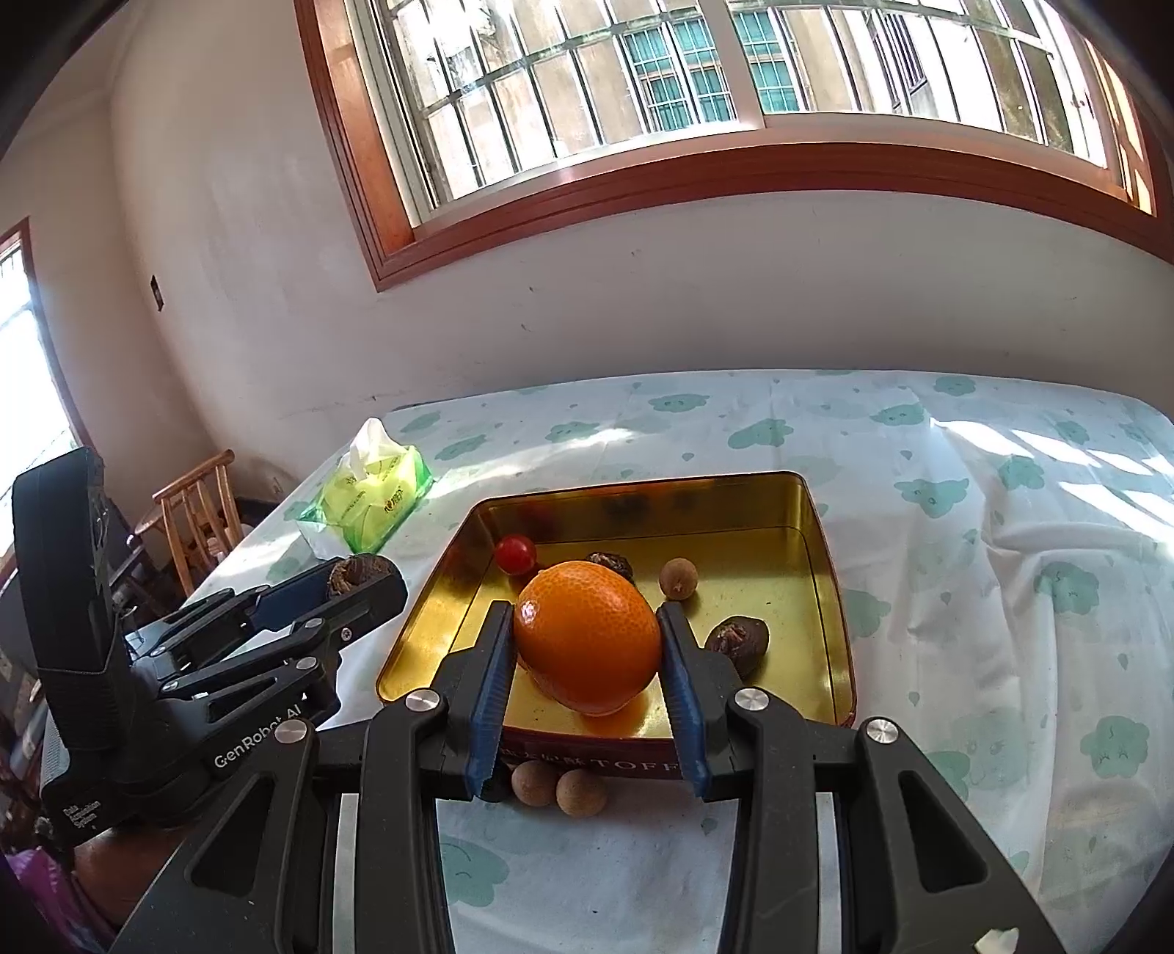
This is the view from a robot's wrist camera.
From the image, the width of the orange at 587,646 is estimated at 35 millimeters.
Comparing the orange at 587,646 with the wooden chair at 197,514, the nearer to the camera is the orange.
